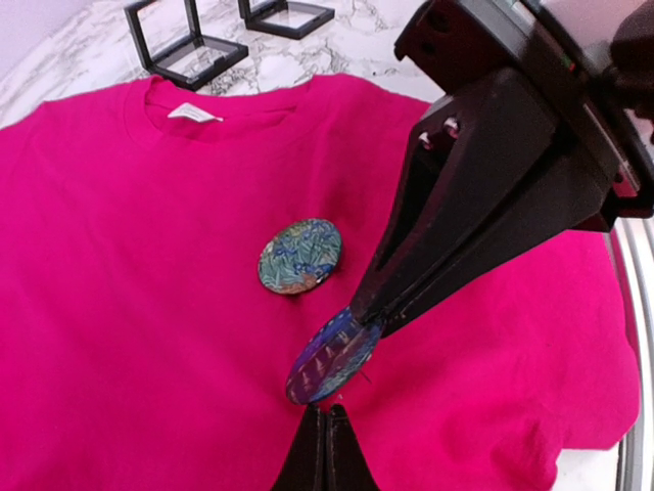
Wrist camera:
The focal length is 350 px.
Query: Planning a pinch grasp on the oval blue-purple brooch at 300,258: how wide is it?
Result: 4.5 cm
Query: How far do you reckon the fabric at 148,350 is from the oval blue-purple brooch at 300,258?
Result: 9.0 cm
